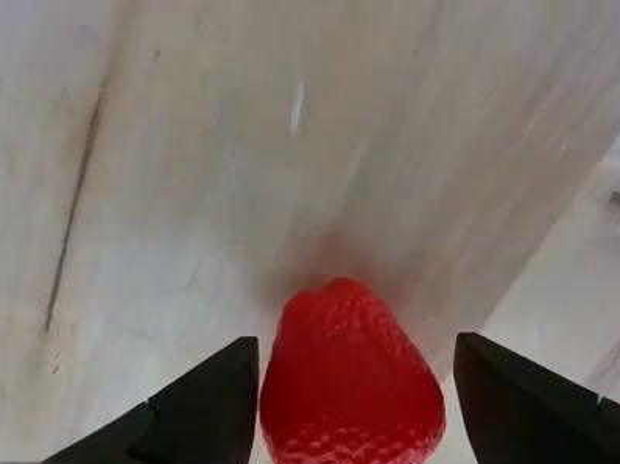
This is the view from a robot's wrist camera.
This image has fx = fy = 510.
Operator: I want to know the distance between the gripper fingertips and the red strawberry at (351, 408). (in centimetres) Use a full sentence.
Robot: Right now, the red strawberry at (351, 408) is 2.0 centimetres from the gripper tips.
